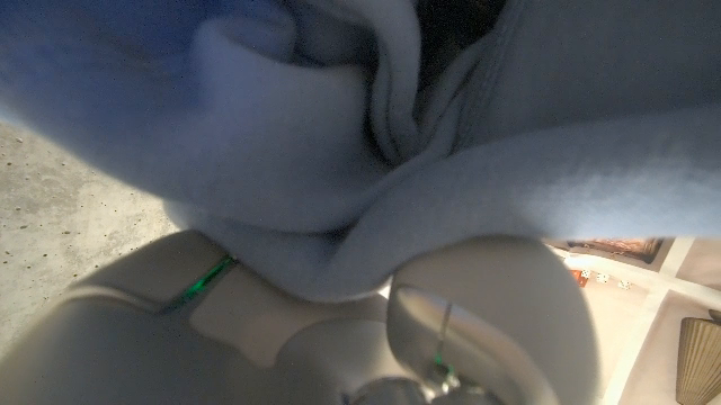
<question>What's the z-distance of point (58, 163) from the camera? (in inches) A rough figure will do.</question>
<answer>11 in</answer>
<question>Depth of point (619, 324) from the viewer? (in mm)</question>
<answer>376 mm</answer>
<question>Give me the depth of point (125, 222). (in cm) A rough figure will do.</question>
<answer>36 cm</answer>
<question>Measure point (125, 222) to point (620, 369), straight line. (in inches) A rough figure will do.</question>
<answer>30 in</answer>
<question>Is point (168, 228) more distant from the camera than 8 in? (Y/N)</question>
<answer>Y</answer>
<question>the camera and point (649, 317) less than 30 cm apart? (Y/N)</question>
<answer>N</answer>
